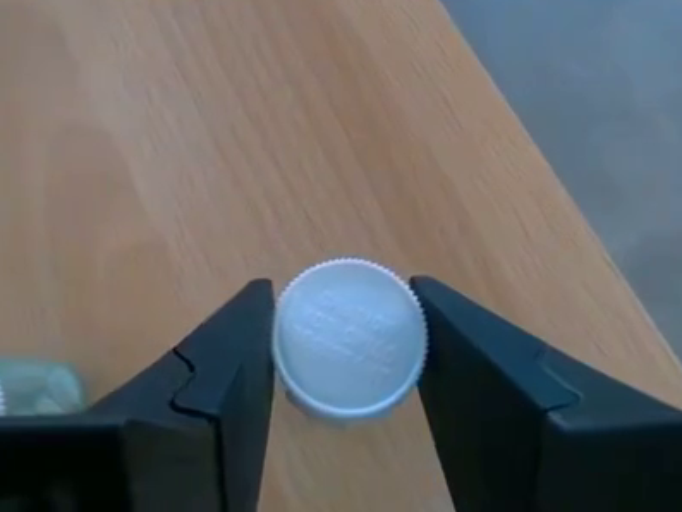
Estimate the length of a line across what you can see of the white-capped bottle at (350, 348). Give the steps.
Real size ≈ 2.6 cm
Endpoints: (350, 258), (350, 418)
Apparent size = 418 - 258 = 160 px
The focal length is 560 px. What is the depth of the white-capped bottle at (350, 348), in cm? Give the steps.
Depth = focal length × real size / apparent size = 560 × 2.6 / 160 = 9.1 cm
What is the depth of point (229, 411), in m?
0.062
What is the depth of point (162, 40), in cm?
17.3
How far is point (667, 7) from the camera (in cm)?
135.9
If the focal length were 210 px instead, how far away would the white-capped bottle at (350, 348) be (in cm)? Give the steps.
Depth = focal length × real size / apparent size = 210 × 2.6 / 160 = 3.4 cm
